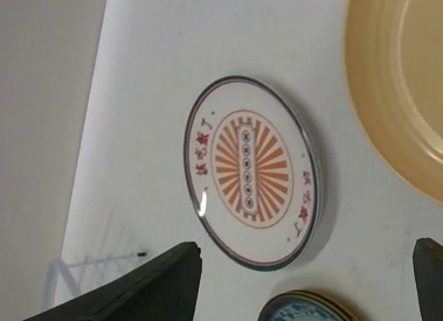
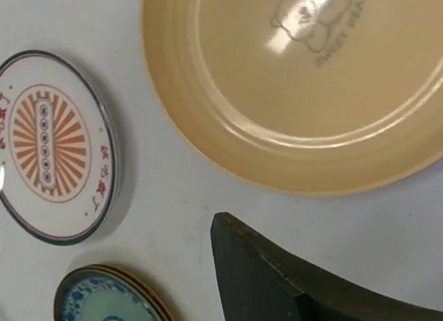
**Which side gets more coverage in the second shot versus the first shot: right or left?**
Right.

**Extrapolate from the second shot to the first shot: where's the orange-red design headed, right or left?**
Right.

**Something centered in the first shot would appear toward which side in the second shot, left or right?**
Left.

